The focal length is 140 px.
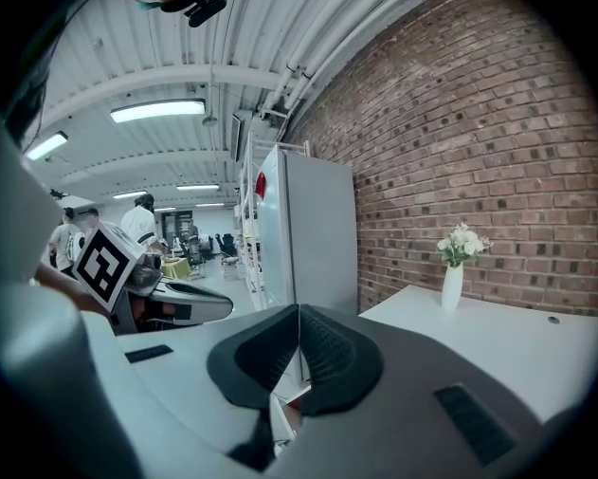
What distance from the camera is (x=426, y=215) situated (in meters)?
0.571

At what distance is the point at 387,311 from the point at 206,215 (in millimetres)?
5108

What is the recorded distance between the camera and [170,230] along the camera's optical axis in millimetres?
3866

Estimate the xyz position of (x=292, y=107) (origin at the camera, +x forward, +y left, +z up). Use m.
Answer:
(1.318, 0.082, 1.530)

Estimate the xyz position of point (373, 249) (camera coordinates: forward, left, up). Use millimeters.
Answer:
(897, -502, -71)

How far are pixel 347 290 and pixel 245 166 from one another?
163.4 cm

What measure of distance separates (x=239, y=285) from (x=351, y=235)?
2864 mm

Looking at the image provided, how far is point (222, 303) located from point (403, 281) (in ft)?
2.987

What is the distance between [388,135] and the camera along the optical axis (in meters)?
0.670

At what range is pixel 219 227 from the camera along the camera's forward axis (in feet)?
14.312

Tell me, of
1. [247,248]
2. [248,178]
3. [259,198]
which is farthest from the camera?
[247,248]

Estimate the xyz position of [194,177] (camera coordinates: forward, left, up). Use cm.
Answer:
(361.8, 316.9, 186.1)

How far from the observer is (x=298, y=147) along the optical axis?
1.308m

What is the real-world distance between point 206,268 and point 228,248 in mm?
1046

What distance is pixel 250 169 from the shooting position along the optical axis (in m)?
1.118

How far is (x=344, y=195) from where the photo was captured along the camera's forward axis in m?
0.875

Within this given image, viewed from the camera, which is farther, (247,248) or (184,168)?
(184,168)

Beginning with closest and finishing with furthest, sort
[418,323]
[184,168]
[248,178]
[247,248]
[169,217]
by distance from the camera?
[418,323] → [248,178] → [247,248] → [184,168] → [169,217]

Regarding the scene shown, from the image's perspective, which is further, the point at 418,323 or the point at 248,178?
the point at 248,178

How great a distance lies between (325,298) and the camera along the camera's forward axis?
2.720 ft

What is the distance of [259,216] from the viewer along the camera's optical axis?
1034 millimetres

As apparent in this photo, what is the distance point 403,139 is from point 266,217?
0.922 meters
